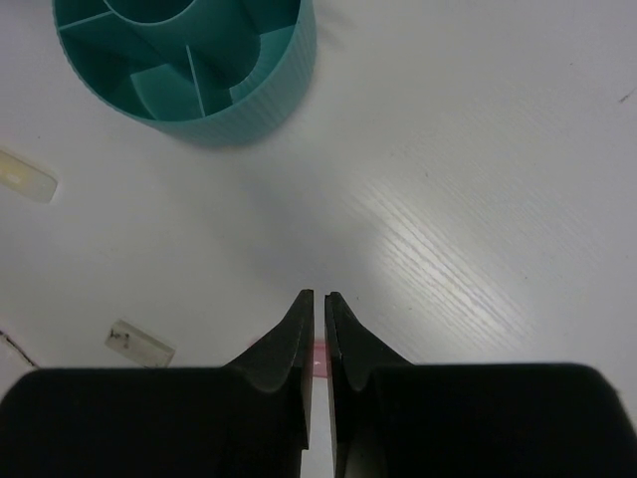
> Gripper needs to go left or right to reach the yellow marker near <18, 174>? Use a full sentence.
The lateral correction needed for the yellow marker near <18, 174> is to the left.
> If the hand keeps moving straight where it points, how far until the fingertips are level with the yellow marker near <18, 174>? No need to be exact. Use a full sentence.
The forward distance from the fingertips along the tool axis to the yellow marker near <18, 174> is 18 centimetres.
